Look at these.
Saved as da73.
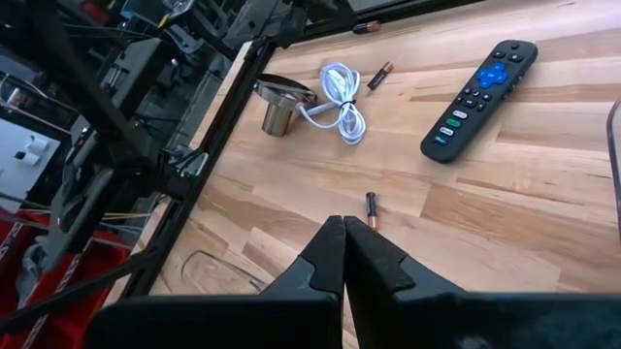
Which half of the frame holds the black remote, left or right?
right
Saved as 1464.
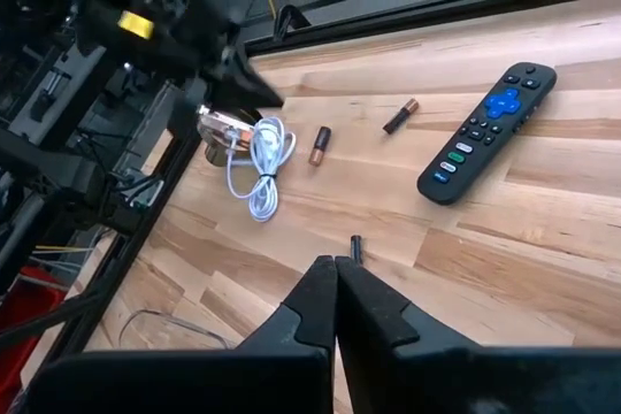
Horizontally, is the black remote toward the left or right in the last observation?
right
